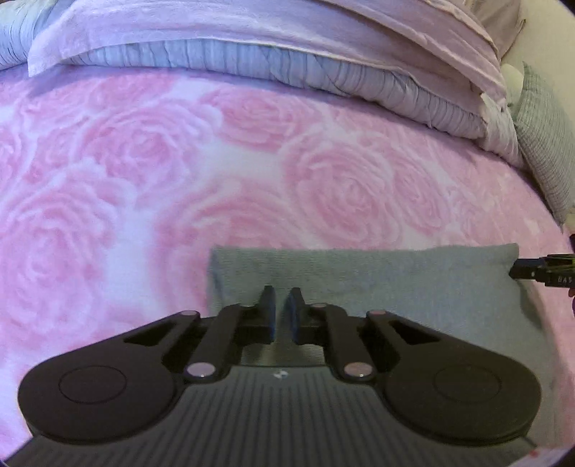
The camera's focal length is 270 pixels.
Operator: Straight-line distance, the grey-green folded cloth at (395, 280) to the spot at pixel (450, 305)?
[1] 14.3 cm [2] 3.0 cm [3] 6.6 cm [4] 1.4 cm
Robot: [3] 6.6 cm
Operator: Estimate how far the spot at pixel (411, 341) lies from the spot at pixel (122, 191) in the physical scene.
[1] 20.4 cm [2] 41.8 cm
Robot: [1] 20.4 cm
Operator: Check the photo: how much farther is the spot at pixel (147, 194) than the spot at pixel (411, 341)?
[1] 21.6 cm [2] 10.6 cm
Robot: [2] 10.6 cm
